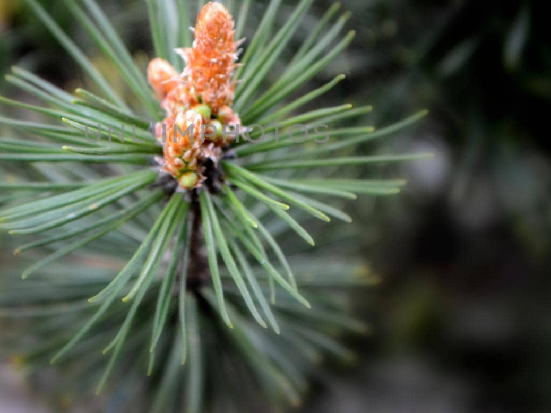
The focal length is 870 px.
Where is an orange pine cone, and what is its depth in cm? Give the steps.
Pixel: (213, 56)
Edges: (213, 1), (213, 110)
Size in pixels = 110 - 1 = 109 px
True size ≈ 1.9 cm
Depth = focal length * true size / size in pixels = 870 * 1.9 / 109 = 15.2 cm
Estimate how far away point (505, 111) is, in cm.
23.2
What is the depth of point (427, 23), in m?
0.238
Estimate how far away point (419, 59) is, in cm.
22.9
